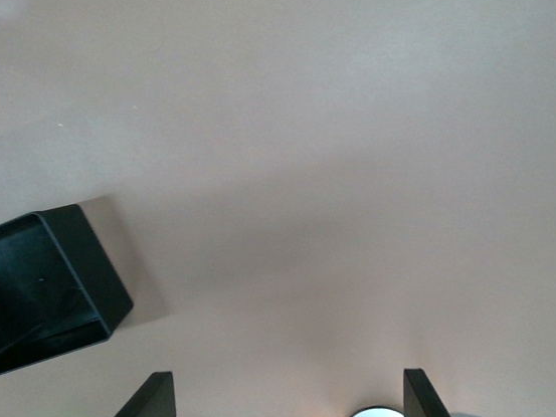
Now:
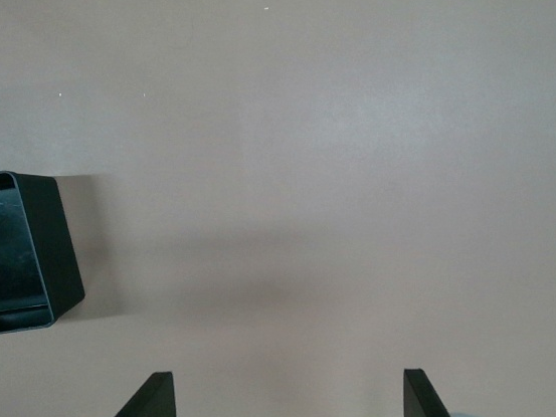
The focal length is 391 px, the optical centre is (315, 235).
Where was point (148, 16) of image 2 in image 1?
[117, 25]
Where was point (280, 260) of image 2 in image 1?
[301, 239]
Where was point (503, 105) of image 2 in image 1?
[506, 26]
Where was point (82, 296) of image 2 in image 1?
[131, 305]
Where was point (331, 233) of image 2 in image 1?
[346, 203]
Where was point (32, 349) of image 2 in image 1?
[103, 356]
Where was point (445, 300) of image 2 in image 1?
[476, 248]
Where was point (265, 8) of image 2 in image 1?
out of view
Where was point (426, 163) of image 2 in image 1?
[431, 110]
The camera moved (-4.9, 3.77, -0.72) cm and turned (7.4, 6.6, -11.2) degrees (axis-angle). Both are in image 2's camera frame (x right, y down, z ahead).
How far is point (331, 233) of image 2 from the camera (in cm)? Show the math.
In image 1: (346, 203)
Lens distortion: small
Without the rotation = (346, 203) rotated by (-7.4, -6.6, 11.2) degrees = (302, 256)
Disparity in x = 302 - 331 = -29 px
Pixels from centre = 302 - 315 = -13 px
Depth = (focal length * move right - pixels from centre * move ahead) / disparity = (391 * (-4.9) - (-13) * (-0.72)) / (-29) = (-1915.9 - 9.36) / (-29) = -1925.26 / (-29) = 66.4 cm
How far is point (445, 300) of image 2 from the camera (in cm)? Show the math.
In image 1: (476, 248)
Lens distortion: small
Without the rotation = (476, 248) rotated by (-7.4, -6.6, 11.2) degrees = (418, 324)
Disparity in x = 418 - 445 = -27 px
Pixels from centre = 418 - 315 = 103 px
Depth = (focal length * move right - pixels from centre * move ahead) / disparity = (391 * (-4.9) - 103 * (-0.72)) / (-27) = (-1915.9 - (-74.16)) / (-27) = -1841.74 / (-27) = 68.2 cm
